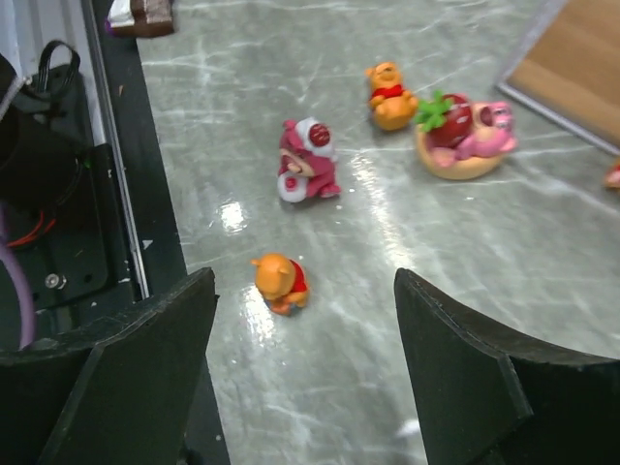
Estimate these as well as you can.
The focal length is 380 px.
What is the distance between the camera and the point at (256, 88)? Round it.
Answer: Somewhere near 30 cm.
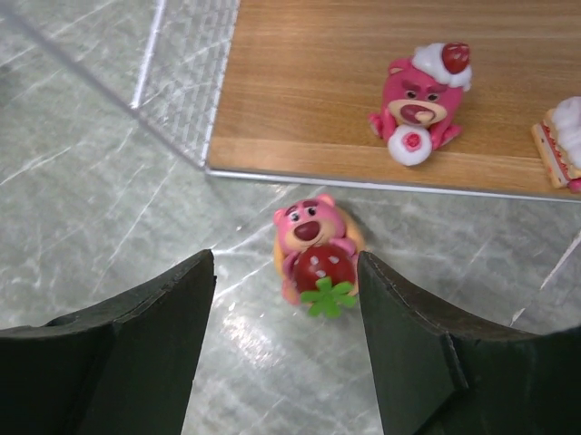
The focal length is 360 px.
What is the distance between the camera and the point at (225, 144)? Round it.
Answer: Somewhere near 23 cm.
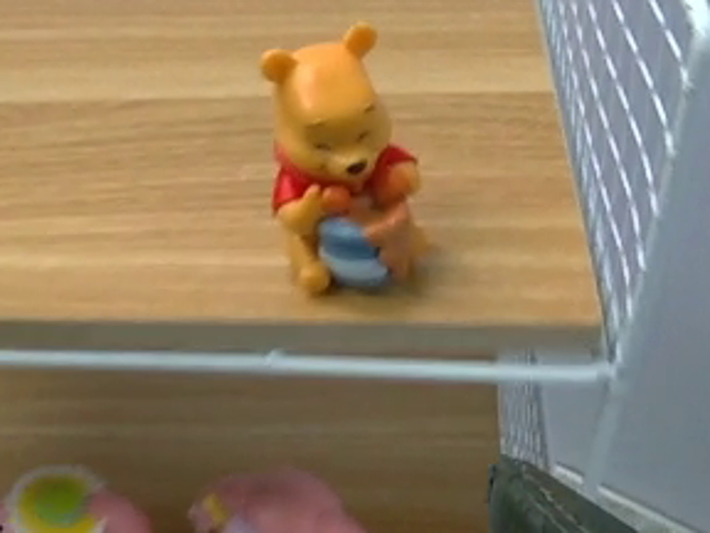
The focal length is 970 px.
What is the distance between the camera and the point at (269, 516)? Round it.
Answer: Somewhere near 30 cm.
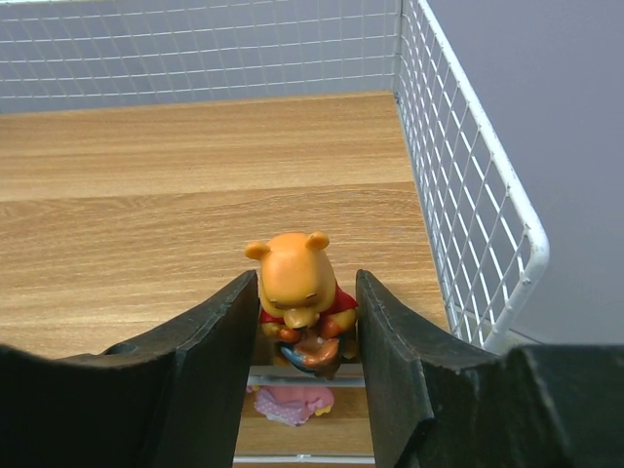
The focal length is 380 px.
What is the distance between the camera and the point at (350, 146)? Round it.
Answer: Somewhere near 22 cm.
